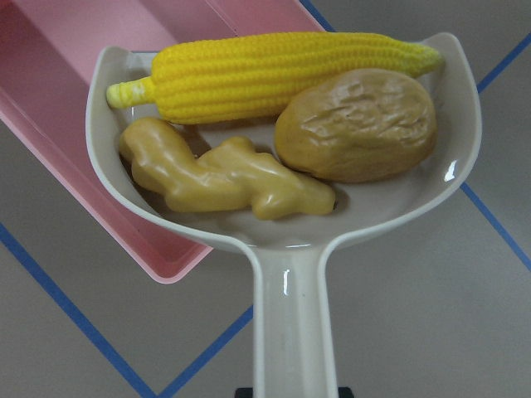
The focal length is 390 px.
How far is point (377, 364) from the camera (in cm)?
39.9
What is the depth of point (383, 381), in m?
0.397
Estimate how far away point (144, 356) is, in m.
0.354
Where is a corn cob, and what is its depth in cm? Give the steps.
Location: (246, 76)
Endpoints: (107, 92), (440, 55)
Apparent size = sqrt((440 - 107)**2 + (92 - 55)**2) = 335 px
Actual size ~ 18.9 cm
Distance from the camera = focal length * actual size / apparent size = 390 * 18.9 / 335 = 22.0 cm
